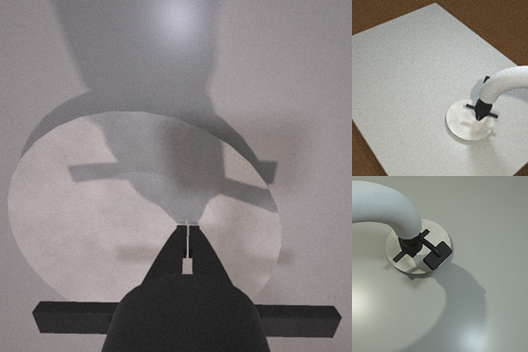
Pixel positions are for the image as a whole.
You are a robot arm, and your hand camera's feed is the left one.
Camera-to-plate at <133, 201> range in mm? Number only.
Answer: 155
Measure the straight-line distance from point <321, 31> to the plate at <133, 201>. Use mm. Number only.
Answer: 154
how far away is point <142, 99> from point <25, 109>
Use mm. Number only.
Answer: 79
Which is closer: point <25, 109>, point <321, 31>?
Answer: point <321, 31>
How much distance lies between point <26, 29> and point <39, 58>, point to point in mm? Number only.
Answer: 15
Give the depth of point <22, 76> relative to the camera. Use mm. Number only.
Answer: 130
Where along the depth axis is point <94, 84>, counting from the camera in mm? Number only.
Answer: 127
